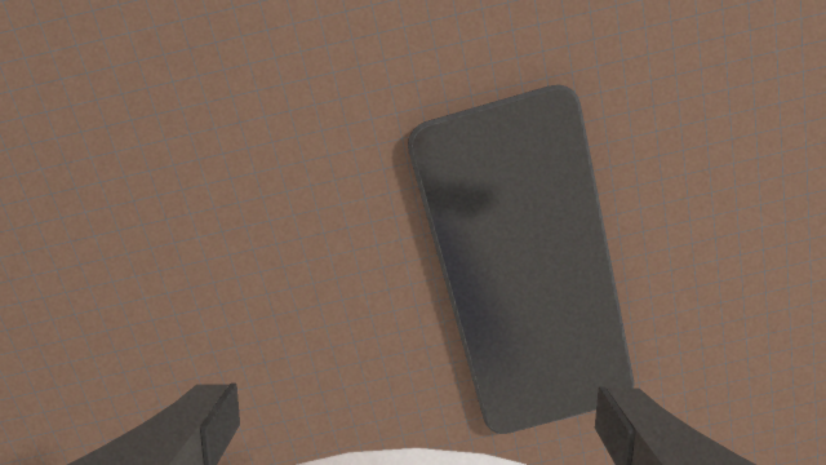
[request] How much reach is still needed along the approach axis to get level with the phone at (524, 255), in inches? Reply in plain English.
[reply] The phone at (524, 255) lies ahead of the gripper tips, along the gripper axis, by 4 inches.
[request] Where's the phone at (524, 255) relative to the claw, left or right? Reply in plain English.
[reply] To line up with the phone at (524, 255), the gripper must shift right.
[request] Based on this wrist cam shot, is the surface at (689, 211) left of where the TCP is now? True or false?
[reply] False
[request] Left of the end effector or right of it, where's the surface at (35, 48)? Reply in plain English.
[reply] Aligning the TCP with the surface at (35, 48) requires a shift to the left.
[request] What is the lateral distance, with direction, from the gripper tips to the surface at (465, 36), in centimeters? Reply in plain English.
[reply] To be in line with the surface at (465, 36), the fingertips should slide 2 centimeters right.
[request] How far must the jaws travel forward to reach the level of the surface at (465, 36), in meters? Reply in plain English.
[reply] Ignoring sideways offset, the surface at (465, 36) is ahead of the fingertips along the gripper's pointing direction by 0.12 meters.
